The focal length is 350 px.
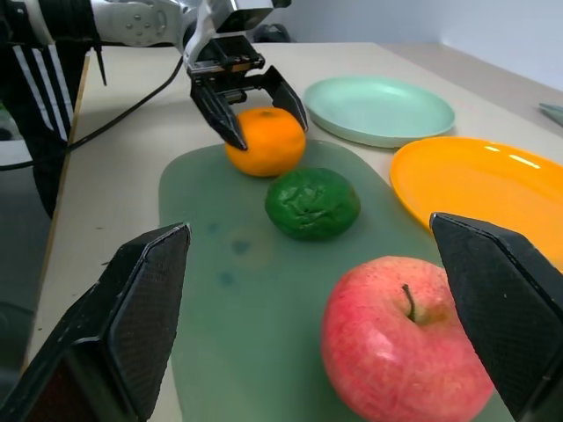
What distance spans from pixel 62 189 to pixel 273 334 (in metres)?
0.232

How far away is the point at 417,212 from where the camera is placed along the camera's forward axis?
29.3cm

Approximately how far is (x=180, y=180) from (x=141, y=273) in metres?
0.265

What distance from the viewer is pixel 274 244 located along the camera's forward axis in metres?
0.263

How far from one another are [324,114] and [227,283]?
0.306 meters

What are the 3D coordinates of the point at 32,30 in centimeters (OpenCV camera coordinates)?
(-22.3, -16.5, 31.3)

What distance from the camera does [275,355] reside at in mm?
196

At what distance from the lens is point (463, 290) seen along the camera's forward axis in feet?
0.281

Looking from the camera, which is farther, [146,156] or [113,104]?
[113,104]

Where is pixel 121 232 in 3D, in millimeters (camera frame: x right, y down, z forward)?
(-121, 17, 269)

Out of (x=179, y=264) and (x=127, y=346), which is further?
(x=179, y=264)

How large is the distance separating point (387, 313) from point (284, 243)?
13.0 cm

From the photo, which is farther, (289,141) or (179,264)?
(289,141)

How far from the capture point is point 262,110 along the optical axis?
1.049ft

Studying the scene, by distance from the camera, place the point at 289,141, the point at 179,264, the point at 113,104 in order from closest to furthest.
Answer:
the point at 179,264 → the point at 289,141 → the point at 113,104

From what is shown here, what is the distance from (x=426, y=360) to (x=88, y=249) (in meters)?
0.232

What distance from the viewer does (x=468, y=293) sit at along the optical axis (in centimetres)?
8.3

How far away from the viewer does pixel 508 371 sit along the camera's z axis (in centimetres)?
6.9

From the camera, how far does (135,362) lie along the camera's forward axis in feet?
0.210

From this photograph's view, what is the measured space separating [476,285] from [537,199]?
1.077ft

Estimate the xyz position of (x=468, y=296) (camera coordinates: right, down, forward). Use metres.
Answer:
(0.046, 0.021, 0.083)

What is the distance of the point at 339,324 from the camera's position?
0.148 metres

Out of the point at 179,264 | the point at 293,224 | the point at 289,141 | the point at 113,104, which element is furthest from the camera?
the point at 113,104
